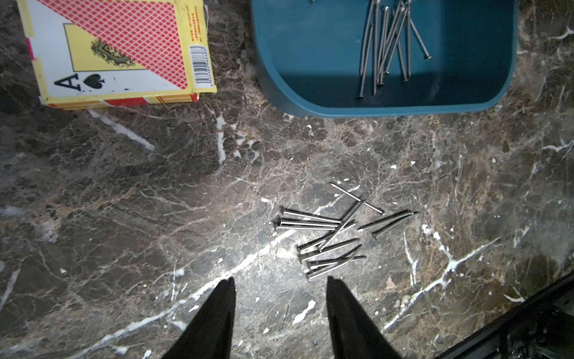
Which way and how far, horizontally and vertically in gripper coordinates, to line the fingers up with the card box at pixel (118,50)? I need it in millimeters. 112 left, then 97 up
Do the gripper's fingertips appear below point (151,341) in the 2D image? no
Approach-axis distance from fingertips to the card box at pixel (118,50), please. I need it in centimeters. 9.7
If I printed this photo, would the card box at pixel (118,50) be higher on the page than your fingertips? yes
